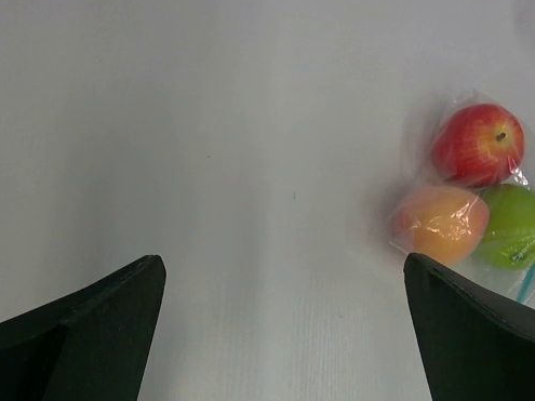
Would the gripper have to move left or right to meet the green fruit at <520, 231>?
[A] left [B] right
B
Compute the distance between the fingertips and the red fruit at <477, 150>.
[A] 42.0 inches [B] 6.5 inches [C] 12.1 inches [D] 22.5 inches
C
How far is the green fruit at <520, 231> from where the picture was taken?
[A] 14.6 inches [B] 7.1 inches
A
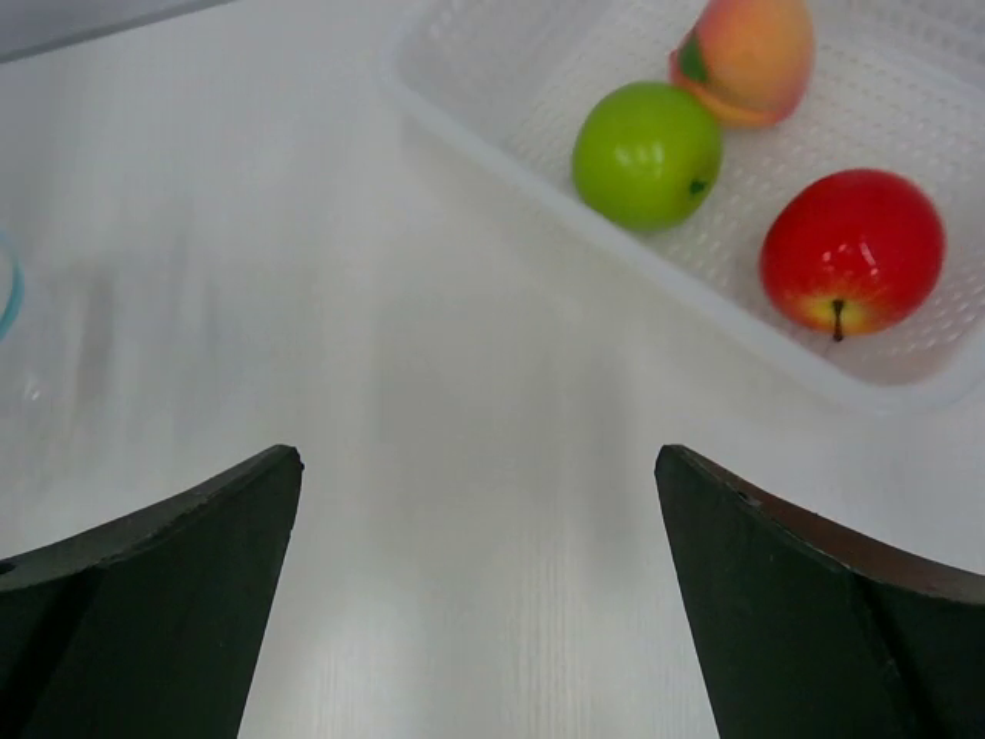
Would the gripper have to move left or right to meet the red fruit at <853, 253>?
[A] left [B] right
B
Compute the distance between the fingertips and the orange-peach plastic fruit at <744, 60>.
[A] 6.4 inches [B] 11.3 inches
B
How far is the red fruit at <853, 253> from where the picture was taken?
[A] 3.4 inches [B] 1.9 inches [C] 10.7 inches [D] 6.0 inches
C
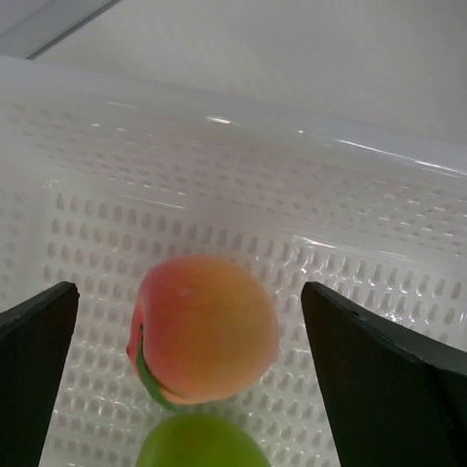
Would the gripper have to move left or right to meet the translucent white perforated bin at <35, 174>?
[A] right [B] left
B
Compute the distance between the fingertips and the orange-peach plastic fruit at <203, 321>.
1.1 inches
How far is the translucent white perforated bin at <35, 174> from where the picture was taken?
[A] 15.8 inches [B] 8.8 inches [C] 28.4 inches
B
